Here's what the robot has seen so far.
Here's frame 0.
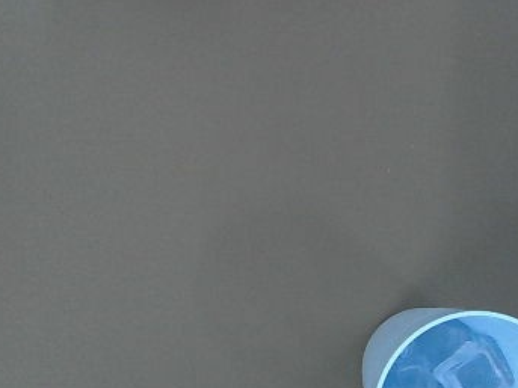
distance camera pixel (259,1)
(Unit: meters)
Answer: 0.342
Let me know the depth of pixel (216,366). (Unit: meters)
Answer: 0.336
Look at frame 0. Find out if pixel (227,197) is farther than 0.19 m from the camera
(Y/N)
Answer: Y
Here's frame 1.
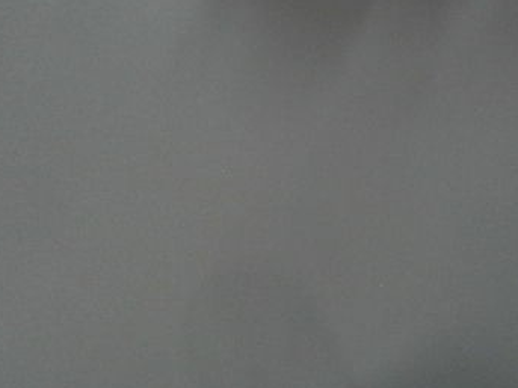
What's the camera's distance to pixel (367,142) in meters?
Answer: 0.407
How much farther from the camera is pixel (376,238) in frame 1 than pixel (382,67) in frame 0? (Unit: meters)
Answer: 0.057
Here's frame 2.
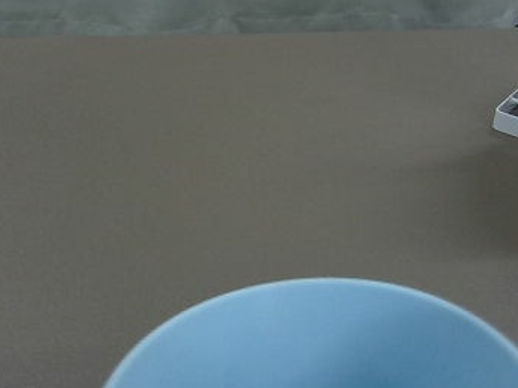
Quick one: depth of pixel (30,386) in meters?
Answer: 0.300
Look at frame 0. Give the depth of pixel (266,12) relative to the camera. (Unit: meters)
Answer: 0.342
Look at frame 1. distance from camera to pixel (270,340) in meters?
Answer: 0.390
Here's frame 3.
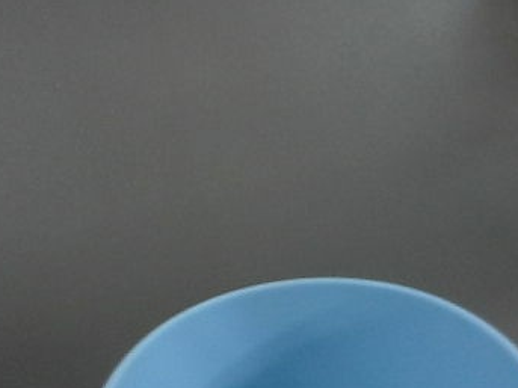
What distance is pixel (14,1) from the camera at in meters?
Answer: 0.452
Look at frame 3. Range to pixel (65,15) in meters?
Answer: 0.449
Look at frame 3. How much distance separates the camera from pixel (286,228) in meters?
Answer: 0.387
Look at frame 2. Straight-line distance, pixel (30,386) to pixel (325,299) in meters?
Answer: 0.179
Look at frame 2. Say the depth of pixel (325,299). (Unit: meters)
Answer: 0.173
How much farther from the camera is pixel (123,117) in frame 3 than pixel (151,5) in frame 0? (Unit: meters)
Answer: 0.075
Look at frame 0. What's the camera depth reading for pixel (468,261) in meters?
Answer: 0.341
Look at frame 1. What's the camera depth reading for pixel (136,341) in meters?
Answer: 0.388
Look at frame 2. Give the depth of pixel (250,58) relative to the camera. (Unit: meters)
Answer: 0.558
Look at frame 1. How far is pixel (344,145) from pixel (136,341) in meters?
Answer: 0.160
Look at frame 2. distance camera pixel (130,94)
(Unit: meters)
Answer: 0.510
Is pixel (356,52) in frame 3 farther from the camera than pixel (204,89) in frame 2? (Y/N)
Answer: N
